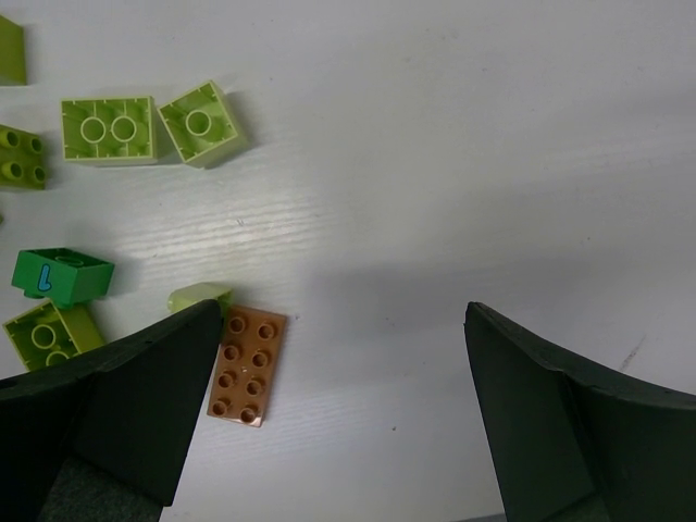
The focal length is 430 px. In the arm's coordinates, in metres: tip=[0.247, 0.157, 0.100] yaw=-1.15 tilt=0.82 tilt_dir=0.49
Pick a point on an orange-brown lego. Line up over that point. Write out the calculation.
Orange-brown lego: pixel (252, 342)
Where the gripper would land: (359, 283)
Offset right in the picture ~ -0.057 m
Offset up in the picture ~ -0.032 m
Picture right, in the arm's axes = (cos(yaw), sin(yaw)) = (cos(-1.15), sin(-1.15)) = (0.408, -0.913)
Picture up, in the arm's axes = (-sin(yaw), cos(yaw)) = (0.913, 0.408)
Move = offset right * picture right + offset up * picture up = -0.057 * (0.408, -0.913) + (-0.032) * (0.913, 0.408) = (-0.052, 0.039) m
New position = tip + move = (0.247, 0.157) + (-0.052, 0.039) = (0.195, 0.196) m
Length of the move = sqrt((-0.052)**2 + 0.039**2) = 0.065 m
Already lined up (within 0.02 m)? 0.065 >= 0.02, so no
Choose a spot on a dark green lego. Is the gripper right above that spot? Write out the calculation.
Dark green lego: pixel (66, 276)
Where the gripper would land: (359, 283)
Offset right in the picture ~ -0.143 m
Offset up in the picture ~ 0.006 m
Picture right, in the arm's axes = (cos(yaw), sin(yaw)) = (cos(-1.15), sin(-1.15)) = (0.408, -0.913)
Picture up, in the arm's axes = (-sin(yaw), cos(yaw)) = (0.913, 0.408)
Move = offset right * picture right + offset up * picture up = -0.143 * (0.408, -0.913) + 0.006 * (0.913, 0.408) = (-0.053, 0.133) m
New position = tip + move = (0.247, 0.157) + (-0.053, 0.133) = (0.194, 0.290) m
Length of the move = sqrt((-0.053)**2 + 0.133**2) = 0.143 m
Lined up (within 0.02 m)? 0.143 >= 0.02, so no
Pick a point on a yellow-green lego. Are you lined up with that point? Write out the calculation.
Yellow-green lego: pixel (47, 336)
Where the gripper would land: (359, 283)
Offset right in the picture ~ -0.167 m
Offset up in the picture ~ -0.028 m
Picture right, in the arm's axes = (cos(yaw), sin(yaw)) = (cos(-1.15), sin(-1.15)) = (0.408, -0.913)
Picture up, in the arm's axes = (-sin(yaw), cos(yaw)) = (0.913, 0.408)
Move = offset right * picture right + offset up * picture up = -0.167 * (0.408, -0.913) + (-0.028) * (0.913, 0.408) = (-0.094, 0.141) m
New position = tip + move = (0.247, 0.157) + (-0.094, 0.141) = (0.153, 0.298) m
Length of the move = sqrt((-0.094)**2 + 0.141**2) = 0.169 m
Lined up (within 0.02 m)? 0.169 >= 0.02, so no
